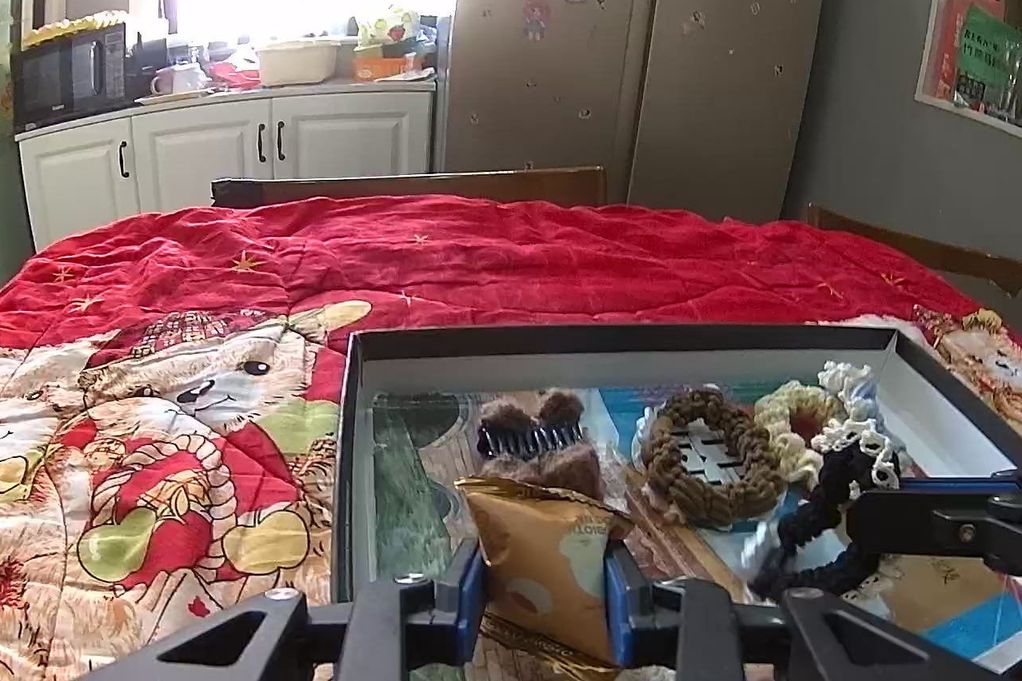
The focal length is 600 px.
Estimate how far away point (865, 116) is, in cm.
117.0
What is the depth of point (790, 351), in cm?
30.8
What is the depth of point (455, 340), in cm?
25.9
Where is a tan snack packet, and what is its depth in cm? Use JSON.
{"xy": [541, 538], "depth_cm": 13.7}
